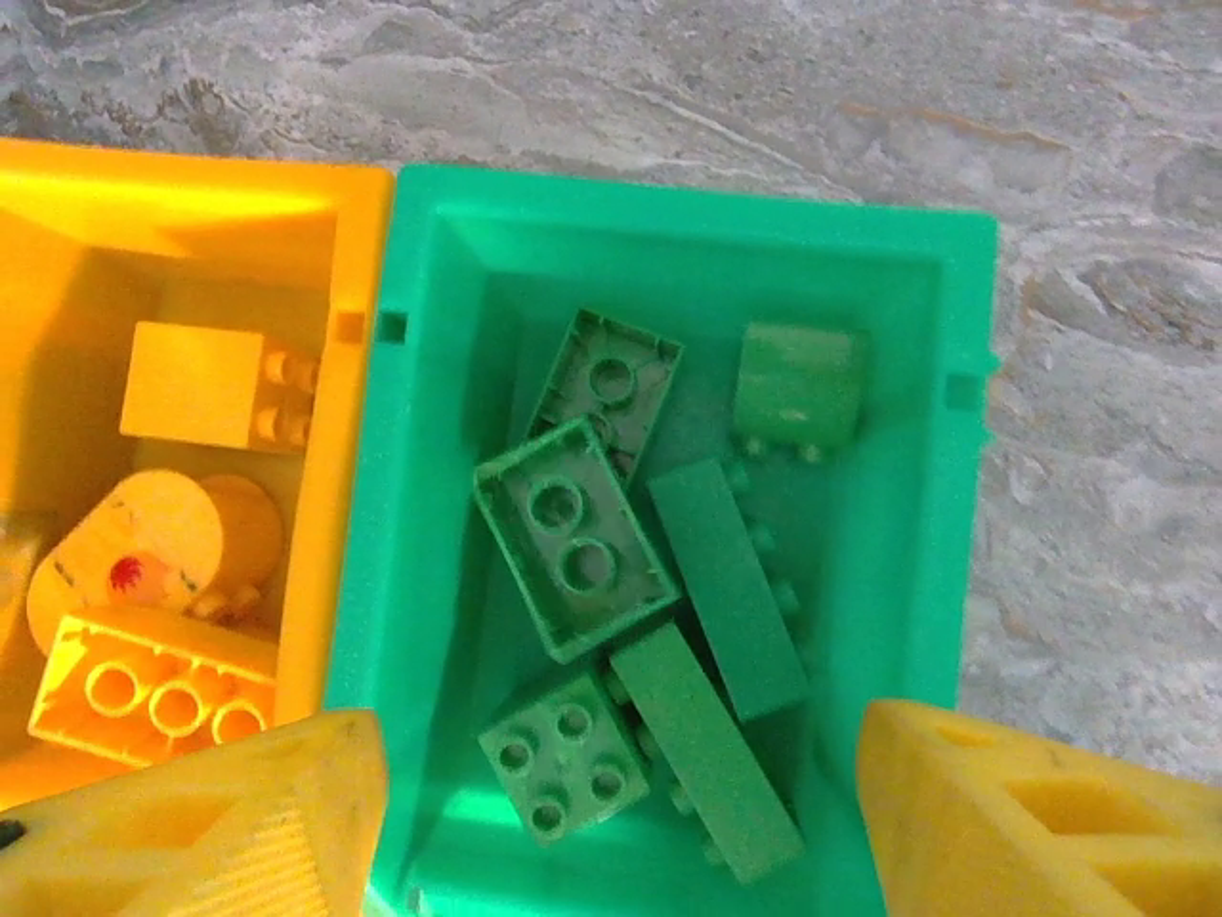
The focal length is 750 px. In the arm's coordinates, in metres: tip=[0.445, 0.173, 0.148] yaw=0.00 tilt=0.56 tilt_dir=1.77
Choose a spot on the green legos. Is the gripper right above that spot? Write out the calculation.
Green legos: pixel (573, 535)
Spot straight below the gripper: (666, 643)
Gap right in the image ≈ -0.021 m
Gap up in the image ≈ 0.027 m
Image right, in the arm's axes = (cos(yaw), sin(yaw)) = (cos(0.00), sin(0.00)) = (1.000, 0.000)
Image up, in the arm's axes = (-sin(yaw), cos(yaw)) = (0.000, 1.000)
Move = gap right × image right + gap up × image up = -0.021 × (1.000, 0.000) + 0.027 × (0.000, 1.000) = (-0.021, 0.027) m
Goal = tip + move = (0.445, 0.173) + (-0.021, 0.027) = (0.424, 0.200) m
Distance to move = √((-0.021)² + 0.027²) = 0.034 m
Lined up (within 0.02 m)? 0.034 ≥ 0.02, so no
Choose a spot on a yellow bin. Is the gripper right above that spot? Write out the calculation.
Yellow bin: pixel (354, 249)
Spot straight below the gripper: (666, 643)
Gap right in the image ≈ -0.060 m
Gap up in the image ≈ 0.086 m
Image right, in the arm's axes = (cos(yaw), sin(yaw)) = (cos(0.00), sin(0.00)) = (1.000, 0.000)
Image up, in the arm's axes = (-sin(yaw), cos(yaw)) = (0.000, 1.000)
Move = gap right × image right + gap up × image up = -0.060 × (1.000, 0.000) + 0.086 × (0.000, 1.000) = (-0.060, 0.086) m
Goal = tip + move = (0.445, 0.173) + (-0.060, 0.086) = (0.385, 0.259) m
Distance to move = √((-0.060)² + 0.086²) = 0.105 m
Lined up (within 0.02 m)? 0.105 ≥ 0.02, so no
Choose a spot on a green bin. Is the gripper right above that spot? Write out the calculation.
Green bin: pixel (688, 201)
Spot straight below the gripper: (666, 643)
Gap right in the image ≈ 0.009 m
Gap up in the image ≈ 0.091 m
Image right, in the arm's axes = (cos(yaw), sin(yaw)) = (cos(0.00), sin(0.00)) = (1.000, 0.000)
Image up, in the arm's axes = (-sin(yaw), cos(yaw)) = (0.000, 1.000)
Move = gap right × image right + gap up × image up = 0.009 × (1.000, 0.000) + 0.091 × (0.000, 1.000) = (0.009, 0.091) m
Goal = tip + move = (0.445, 0.173) + (0.009, 0.091) = (0.454, 0.264) m
Distance to move = √(0.009² + 0.091²) = 0.091 m
Lined up (within 0.02 m)? 0.091 ≥ 0.02, so no
